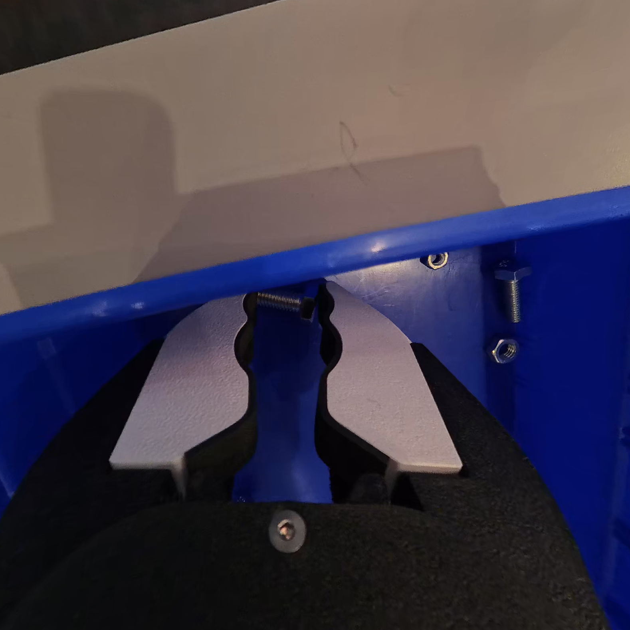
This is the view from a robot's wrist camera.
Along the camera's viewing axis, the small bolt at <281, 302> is 0.139 metres out.
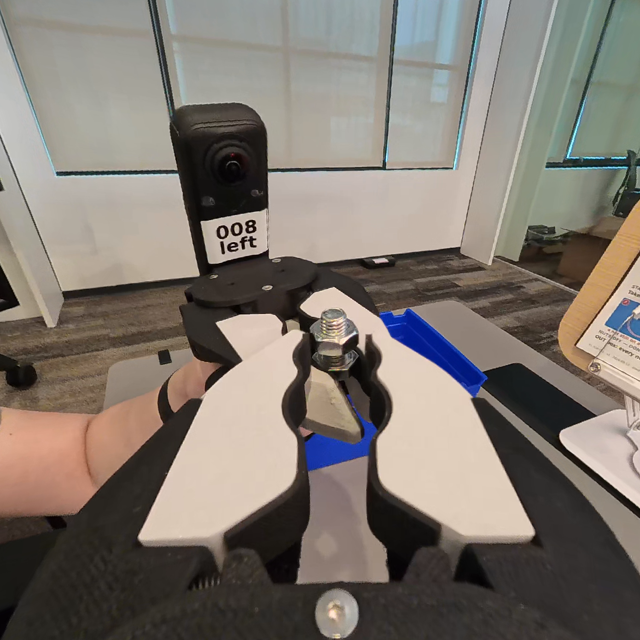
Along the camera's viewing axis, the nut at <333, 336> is 0.134 metres out.
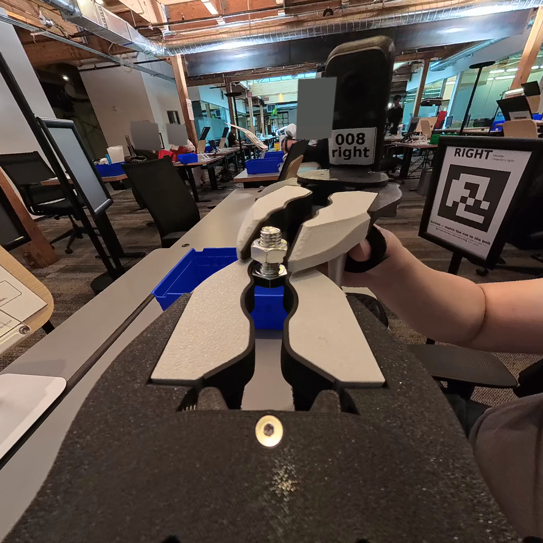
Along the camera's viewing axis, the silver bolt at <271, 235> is 0.100 metres out.
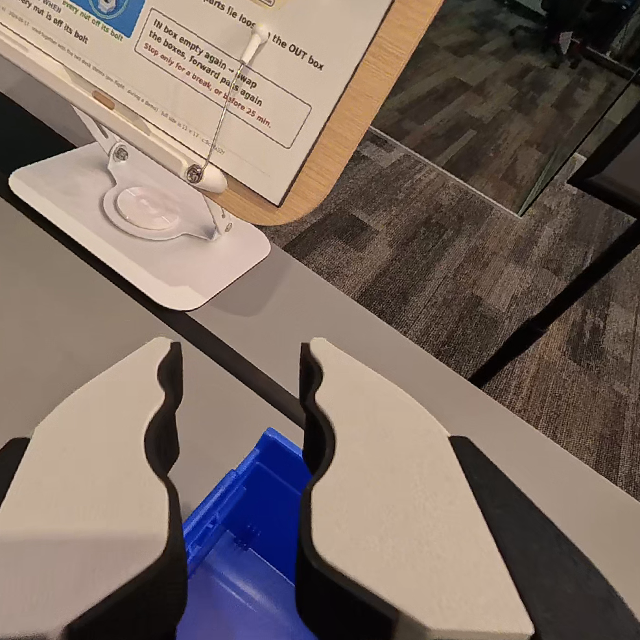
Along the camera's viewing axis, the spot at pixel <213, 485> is 0.348 metres out.
